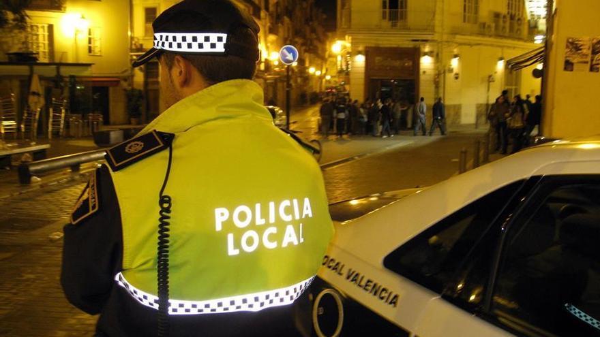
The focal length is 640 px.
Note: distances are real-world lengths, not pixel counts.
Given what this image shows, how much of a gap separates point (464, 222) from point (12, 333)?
14.5 feet

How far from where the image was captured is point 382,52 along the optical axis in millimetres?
35094

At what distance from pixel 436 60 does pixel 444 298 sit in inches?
1344

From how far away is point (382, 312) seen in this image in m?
2.39

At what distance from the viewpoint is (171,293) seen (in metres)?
1.54

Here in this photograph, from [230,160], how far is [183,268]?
11.3 inches

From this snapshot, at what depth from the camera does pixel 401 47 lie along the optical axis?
35031mm

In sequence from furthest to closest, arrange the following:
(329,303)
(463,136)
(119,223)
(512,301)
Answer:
(463,136) → (329,303) → (512,301) → (119,223)

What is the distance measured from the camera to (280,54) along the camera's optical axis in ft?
63.0

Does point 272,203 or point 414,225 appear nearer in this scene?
point 272,203

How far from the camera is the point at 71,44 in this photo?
31797mm

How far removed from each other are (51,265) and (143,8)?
28.3 metres

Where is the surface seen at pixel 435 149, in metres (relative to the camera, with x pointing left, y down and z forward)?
(-4.94, -0.70, 23.39)

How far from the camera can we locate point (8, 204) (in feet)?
36.9

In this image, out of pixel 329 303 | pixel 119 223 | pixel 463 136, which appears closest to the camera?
pixel 119 223

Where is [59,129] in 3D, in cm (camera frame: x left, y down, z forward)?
(969, -159, 2584)

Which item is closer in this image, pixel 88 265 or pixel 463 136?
pixel 88 265

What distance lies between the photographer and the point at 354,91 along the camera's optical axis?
35469 millimetres

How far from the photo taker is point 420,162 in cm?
1883

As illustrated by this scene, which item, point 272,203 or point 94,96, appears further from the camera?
point 94,96

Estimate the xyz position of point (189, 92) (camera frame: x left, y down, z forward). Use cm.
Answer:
(30, -21, 174)

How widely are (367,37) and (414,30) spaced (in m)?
2.60

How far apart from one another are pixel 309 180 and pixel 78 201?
0.61 metres
